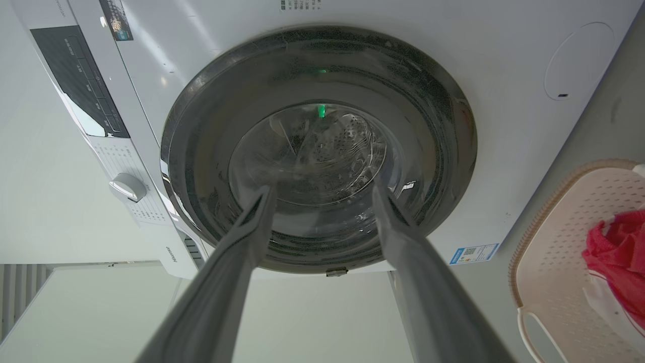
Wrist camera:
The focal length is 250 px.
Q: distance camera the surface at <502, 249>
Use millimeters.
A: Roughly 596 mm.
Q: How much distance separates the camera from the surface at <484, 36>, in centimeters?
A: Roughly 30.4 cm.
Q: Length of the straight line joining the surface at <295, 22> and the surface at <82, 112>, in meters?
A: Roughly 0.368 m.
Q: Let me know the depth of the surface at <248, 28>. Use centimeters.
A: Roughly 28.0 cm.
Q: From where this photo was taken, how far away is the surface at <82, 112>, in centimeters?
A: Roughly 37.7 cm.
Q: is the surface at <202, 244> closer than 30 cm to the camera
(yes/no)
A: No.
